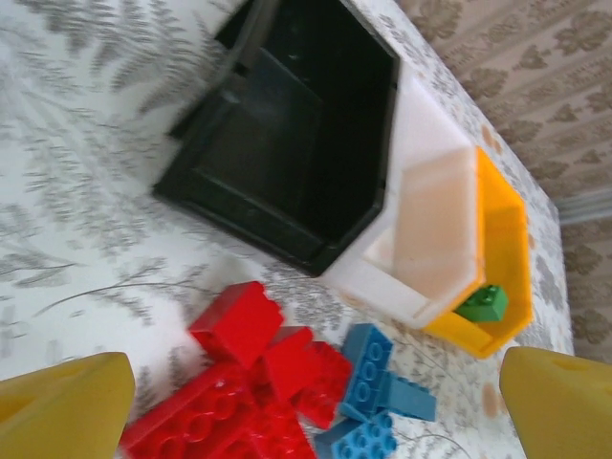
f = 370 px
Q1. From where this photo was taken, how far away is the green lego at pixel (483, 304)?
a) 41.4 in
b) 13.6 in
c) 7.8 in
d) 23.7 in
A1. b) 13.6 in

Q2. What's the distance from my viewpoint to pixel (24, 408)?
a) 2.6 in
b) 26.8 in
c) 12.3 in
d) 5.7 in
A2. a) 2.6 in

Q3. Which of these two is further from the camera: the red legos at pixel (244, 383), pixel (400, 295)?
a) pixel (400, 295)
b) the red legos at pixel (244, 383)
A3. a) pixel (400, 295)

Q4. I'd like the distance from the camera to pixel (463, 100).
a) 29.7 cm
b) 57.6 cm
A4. b) 57.6 cm

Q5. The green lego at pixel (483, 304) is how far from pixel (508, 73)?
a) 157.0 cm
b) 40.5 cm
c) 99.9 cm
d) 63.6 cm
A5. b) 40.5 cm

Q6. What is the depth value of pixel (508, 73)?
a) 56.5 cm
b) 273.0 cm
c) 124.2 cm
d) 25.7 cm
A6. a) 56.5 cm

